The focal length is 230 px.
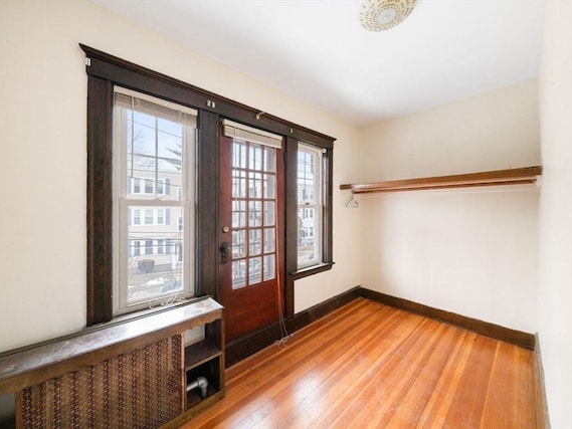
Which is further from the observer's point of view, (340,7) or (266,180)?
(266,180)

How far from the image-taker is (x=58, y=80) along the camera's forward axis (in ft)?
4.33

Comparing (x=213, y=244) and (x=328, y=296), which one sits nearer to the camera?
(x=213, y=244)

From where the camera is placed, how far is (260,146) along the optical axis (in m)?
2.33

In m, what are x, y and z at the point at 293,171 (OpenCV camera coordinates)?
(0.08, -0.49, 2.60)

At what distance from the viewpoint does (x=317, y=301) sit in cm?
288

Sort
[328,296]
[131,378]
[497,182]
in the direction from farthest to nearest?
[328,296]
[497,182]
[131,378]

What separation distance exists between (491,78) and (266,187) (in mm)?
2460

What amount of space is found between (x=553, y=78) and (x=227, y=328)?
2810mm

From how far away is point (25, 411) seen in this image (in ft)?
3.43

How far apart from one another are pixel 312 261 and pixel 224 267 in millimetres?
1304

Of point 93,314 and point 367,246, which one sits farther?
point 367,246

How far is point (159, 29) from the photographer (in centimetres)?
164

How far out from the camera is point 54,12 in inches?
51.6

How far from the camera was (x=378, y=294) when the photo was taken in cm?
335

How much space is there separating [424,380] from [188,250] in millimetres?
2205

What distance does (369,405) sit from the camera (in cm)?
161

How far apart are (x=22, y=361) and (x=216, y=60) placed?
231cm

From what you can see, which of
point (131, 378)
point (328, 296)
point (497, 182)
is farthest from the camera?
point (328, 296)

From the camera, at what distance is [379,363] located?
2.05m

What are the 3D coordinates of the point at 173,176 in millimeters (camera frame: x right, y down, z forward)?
(-891, -301, 1811)

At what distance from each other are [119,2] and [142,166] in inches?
39.2

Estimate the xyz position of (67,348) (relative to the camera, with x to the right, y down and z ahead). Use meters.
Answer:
(-1.15, 0.71, 1.21)
